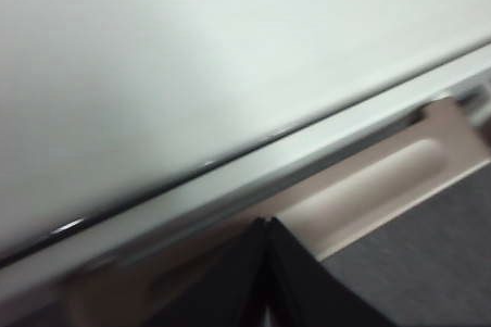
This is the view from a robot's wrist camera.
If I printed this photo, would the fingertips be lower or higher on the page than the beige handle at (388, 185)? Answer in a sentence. The fingertips are lower in the photo.
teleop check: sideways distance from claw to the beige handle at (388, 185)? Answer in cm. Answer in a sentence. The lateral move that lines the hand up with the beige handle at (388, 185) is 3.5 cm right.
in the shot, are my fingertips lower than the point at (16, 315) No.
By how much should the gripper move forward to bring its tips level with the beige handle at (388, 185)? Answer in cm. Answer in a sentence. In the gripper's forward direction, the gap from the tips to the beige handle at (388, 185) measures 2.5 cm.
